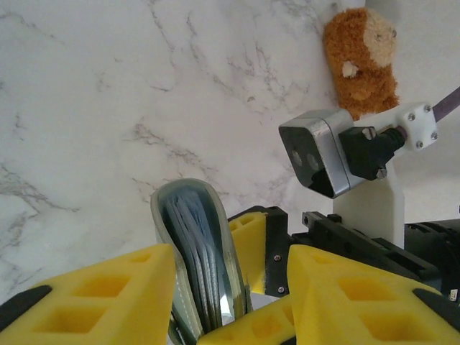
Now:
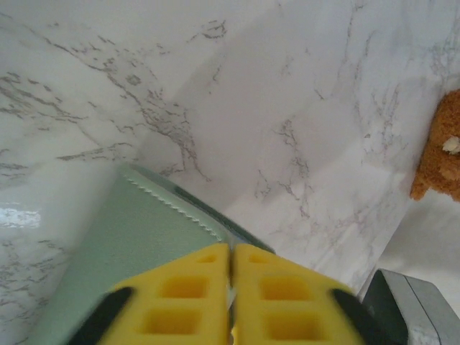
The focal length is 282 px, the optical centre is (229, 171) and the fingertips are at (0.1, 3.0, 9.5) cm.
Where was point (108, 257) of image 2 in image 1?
out of view
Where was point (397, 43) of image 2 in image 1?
[228, 9]
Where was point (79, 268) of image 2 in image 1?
out of view
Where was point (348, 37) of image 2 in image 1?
[161, 29]
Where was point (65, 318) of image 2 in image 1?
out of view
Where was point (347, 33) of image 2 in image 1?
[157, 26]
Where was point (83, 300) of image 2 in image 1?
out of view
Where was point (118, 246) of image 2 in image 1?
out of view
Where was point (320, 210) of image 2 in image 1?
[238, 182]
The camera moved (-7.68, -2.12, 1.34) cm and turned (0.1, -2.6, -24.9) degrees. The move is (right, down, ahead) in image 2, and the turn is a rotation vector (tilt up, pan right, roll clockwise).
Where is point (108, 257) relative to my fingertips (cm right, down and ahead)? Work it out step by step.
In image 1: out of view, so can't triangulate
Depth by eye ≈ 11.6 cm
Right of the camera = (x - centre x) · depth / focal length = (108 - 229) · 11.6 / 282 = -5.0 cm
Down from the camera = (y - centre y) · depth / focal length = (257 - 171) · 11.6 / 282 = 3.5 cm
Offset = (right, down, depth) - fingertips = (-5.0, 3.5, 11.6) - (0.1, 3.0, 9.5) = (-5.1, 0.5, 2.1) cm
Between the fingers? no
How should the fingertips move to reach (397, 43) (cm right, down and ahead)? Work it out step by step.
In image 1: (228, 9)
Lens distortion: small
Corrected for the turn = (228, 9) rotated by (-0.1, 2.6, 24.9) degrees = (309, 26)
Shift in x = 309 - 397 = -88 px
Pixels from centre = 309 - 229 = 80 px
Depth = (focal length · move right - pixels from centre · move ahead) / shift = (282 · (-7.68) - 80 · 1.34) / (-88) = (-2165.76 - 107.2) / (-88) = -2272.96 / (-88) = 25.8 cm
Right of the camera ≈ 15.6 cm
Down from the camera ≈ -11.9 cm
Offset = (right, down, depth) - fingertips = (15.6, -11.9, 25.8) - (0.1, 3.0, 9.5) = (15.5, -14.9, 16.3) cm
Between the fingers? no
